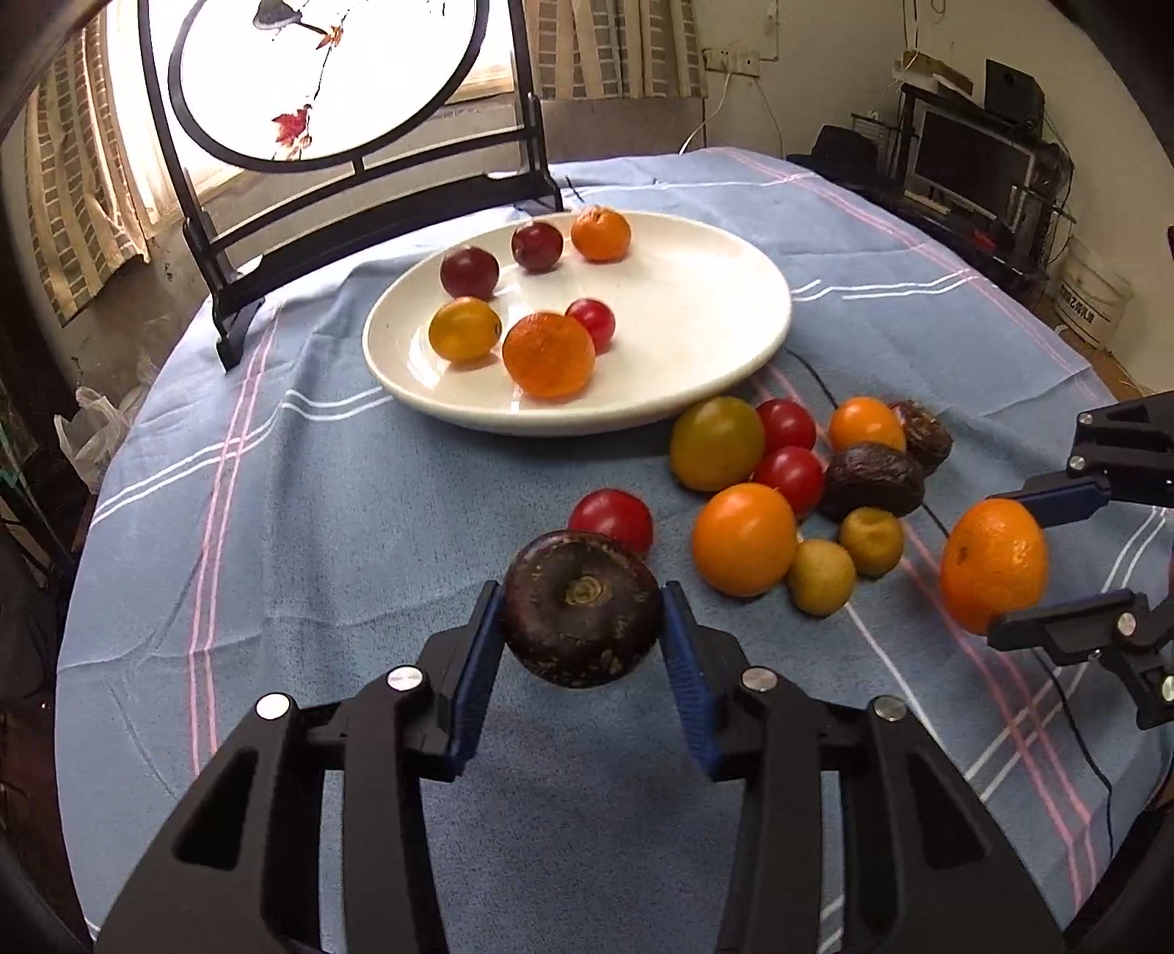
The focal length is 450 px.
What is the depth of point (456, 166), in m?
0.867
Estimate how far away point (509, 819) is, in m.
0.111
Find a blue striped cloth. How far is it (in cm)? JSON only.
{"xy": [294, 514], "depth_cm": 18.4}
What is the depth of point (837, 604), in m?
0.135
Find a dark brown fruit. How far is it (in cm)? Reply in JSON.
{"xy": [580, 607], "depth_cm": 10.7}
